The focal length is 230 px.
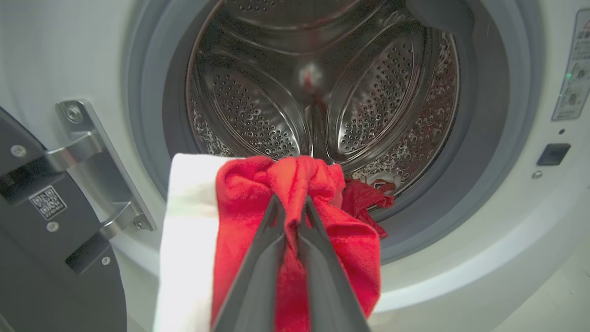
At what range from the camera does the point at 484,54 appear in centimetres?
15.9

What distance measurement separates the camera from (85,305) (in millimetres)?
174

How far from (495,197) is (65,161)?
36.5 centimetres

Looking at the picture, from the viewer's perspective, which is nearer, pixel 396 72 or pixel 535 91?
pixel 535 91

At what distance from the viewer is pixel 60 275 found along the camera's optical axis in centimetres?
15.6

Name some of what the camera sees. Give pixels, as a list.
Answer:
- washing machine door (41, 257)

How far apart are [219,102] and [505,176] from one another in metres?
0.523

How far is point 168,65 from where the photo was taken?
6.16 inches

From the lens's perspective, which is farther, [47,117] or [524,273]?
[524,273]

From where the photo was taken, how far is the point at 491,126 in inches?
7.00

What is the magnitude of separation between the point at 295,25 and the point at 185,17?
326 mm

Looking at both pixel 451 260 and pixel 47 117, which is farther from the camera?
pixel 451 260

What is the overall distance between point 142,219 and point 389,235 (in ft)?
0.859

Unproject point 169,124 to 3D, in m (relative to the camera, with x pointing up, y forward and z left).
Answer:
(0.047, 0.194, 0.109)

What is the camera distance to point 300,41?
0.422 meters

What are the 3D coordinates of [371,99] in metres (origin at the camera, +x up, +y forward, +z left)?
(0.182, 0.514, -0.175)

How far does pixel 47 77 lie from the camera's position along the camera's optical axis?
0.490 feet

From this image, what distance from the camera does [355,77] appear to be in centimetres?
47.9
